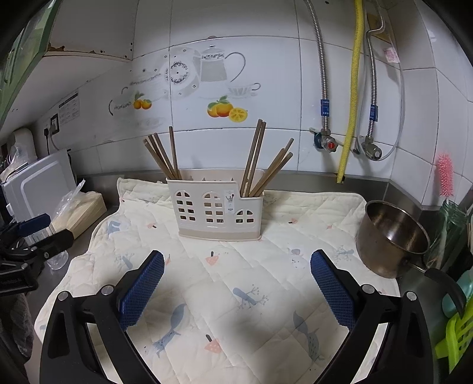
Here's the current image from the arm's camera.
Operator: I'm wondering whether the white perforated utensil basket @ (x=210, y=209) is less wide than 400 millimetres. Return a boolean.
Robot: true
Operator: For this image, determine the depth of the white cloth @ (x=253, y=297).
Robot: Its depth is about 265 millimetres.
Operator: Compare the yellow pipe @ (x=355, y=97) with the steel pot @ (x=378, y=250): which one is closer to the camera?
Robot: The steel pot is in front.
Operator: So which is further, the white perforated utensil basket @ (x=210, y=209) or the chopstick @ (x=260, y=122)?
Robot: My answer is the white perforated utensil basket.
